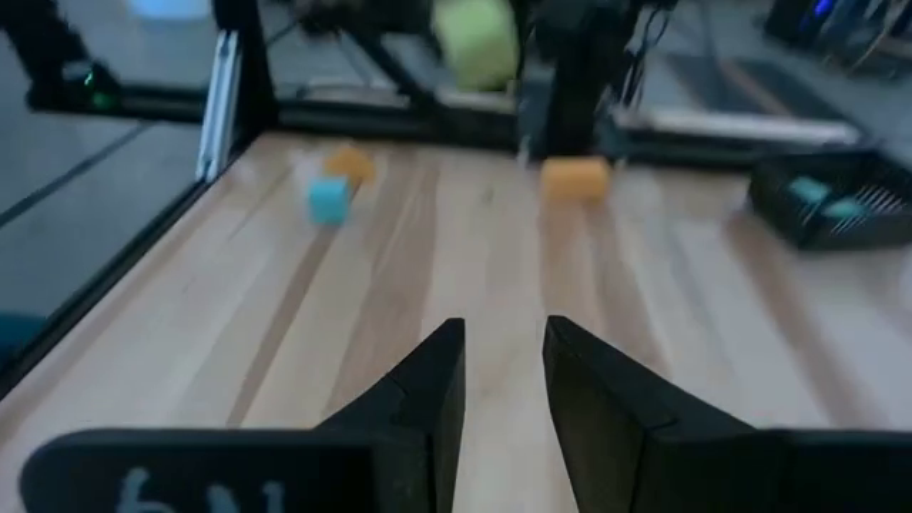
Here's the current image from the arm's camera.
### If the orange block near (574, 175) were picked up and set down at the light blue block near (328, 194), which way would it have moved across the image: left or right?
left

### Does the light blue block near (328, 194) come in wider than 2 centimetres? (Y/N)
Y

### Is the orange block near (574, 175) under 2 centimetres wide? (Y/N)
N

